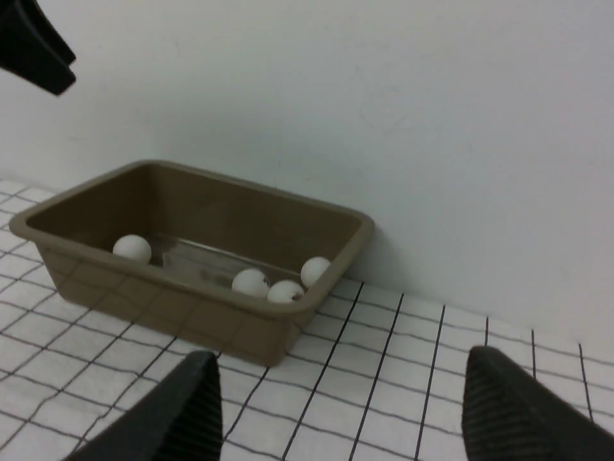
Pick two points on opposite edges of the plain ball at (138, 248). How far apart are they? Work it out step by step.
Actual size ≈ 3.8 cm
Opposite edges: (116, 241), (151, 253)
Size in pixels = √((151 - 116)² + (253 - 241)²) = 37 px
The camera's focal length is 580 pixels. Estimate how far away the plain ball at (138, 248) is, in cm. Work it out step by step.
Depth = focal length · actual size / size in pixels = 580 · 3.8 / 37 = 59.6 cm
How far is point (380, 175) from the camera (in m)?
0.62
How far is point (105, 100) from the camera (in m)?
0.70
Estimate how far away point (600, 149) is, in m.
0.53
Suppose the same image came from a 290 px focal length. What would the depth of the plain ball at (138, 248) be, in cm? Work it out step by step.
Depth = focal length · actual size / size in pixels = 290 · 3.8 / 37 = 29.8 cm
